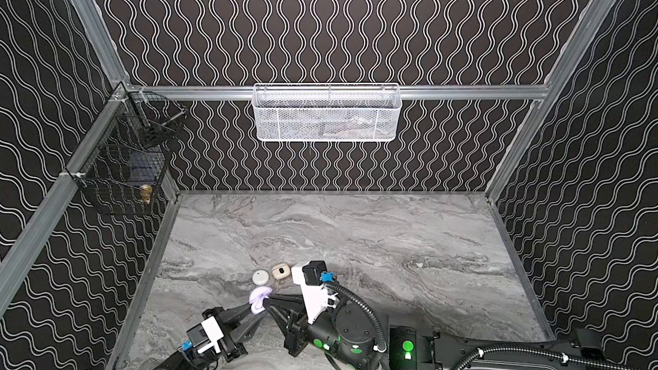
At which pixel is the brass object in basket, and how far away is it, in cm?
(145, 189), 83.1 cm
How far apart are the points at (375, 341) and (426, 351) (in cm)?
10.0
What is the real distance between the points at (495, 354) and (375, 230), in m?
0.69
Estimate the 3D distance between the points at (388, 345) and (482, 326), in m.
0.63
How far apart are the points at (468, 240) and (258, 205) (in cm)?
72.3
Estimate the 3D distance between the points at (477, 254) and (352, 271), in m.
0.41
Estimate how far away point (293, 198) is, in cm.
121.5
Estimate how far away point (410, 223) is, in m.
1.14
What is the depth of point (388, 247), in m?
1.09
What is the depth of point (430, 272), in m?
1.02
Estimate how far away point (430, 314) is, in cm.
93.8
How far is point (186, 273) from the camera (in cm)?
101.9
